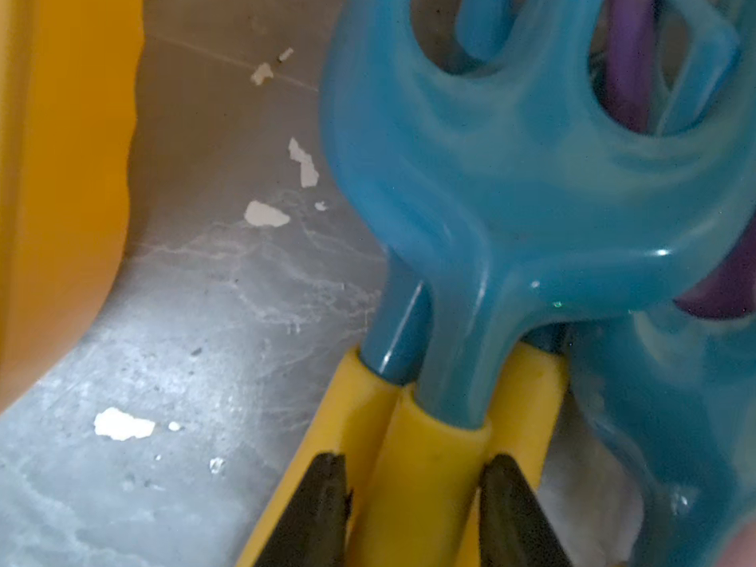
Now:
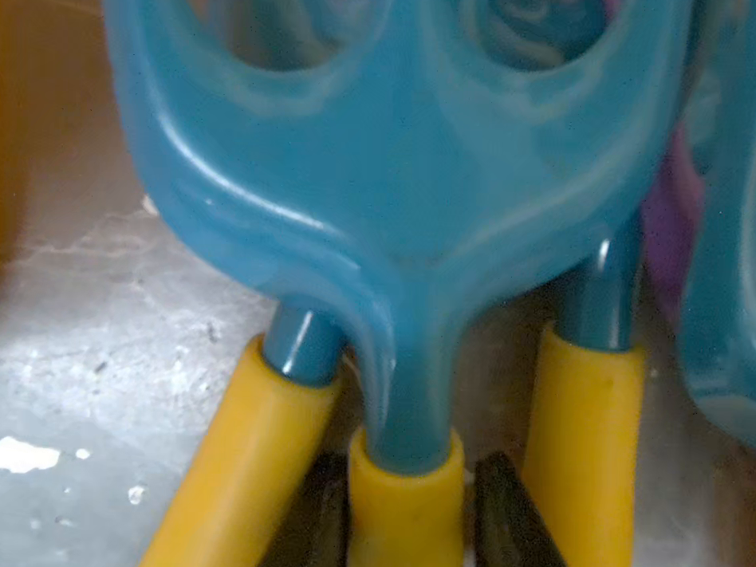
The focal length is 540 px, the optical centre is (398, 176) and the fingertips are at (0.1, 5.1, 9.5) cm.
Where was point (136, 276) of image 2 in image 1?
[233, 275]
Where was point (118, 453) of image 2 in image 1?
[204, 427]
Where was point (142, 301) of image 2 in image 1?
[236, 297]
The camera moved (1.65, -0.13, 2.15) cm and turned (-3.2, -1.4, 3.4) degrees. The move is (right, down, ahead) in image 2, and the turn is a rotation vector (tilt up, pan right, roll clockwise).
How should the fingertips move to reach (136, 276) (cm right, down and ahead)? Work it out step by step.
In image 1: (233, 275)
Lens distortion: small
Corrected for the turn = (233, 275) rotated by (3.2, 1.4, -3.4) degrees = (254, 253)
Shift in x = 254 - 136 = 118 px
Pixels from centre = 254 - 398 = -144 px
Depth = (focal length * move right - pixels from centre * move ahead) / shift = (540 * 1.65 - (-144) * 2.15) / 118 = (891 - (-309.6)) / 118 = 1200.6 / 118 = 10.2 cm
Right of the camera = (x - centre x) * depth / focal length = (136 - 398) * 10.2 / 540 = -4.9 cm
Down from the camera = (y - centre y) * depth / focal length = (276 - 176) * 10.2 / 540 = 1.9 cm
Offset = (right, down, depth) - fingertips = (-4.9, 1.9, 10.2) - (0.1, 5.1, 9.5) = (-5.0, -3.2, 0.7) cm
Between the fingers? no
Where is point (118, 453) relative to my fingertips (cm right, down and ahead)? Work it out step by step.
In image 1: (204, 427)
Lens distortion: small
Corrected for the turn = (204, 427) rotated by (3.2, 1.4, -3.4) degrees = (237, 400)
Shift in x = 237 - 118 = 119 px
Pixels from centre = 237 - 398 = -161 px
Depth = (focal length * move right - pixels from centre * move ahead) / shift = (540 * 1.65 - (-161) * 2.15) / 119 = (891 - (-346.15)) / 119 = 1237.15 / 119 = 10.4 cm
Right of the camera ≈ -5.4 cm
Down from the camera ≈ 5.0 cm
Offset = (right, down, depth) - fingertips = (-5.4, 5.0, 10.4) - (0.1, 5.1, 9.5) = (-5.5, -0.1, 0.9) cm
Between the fingers? no
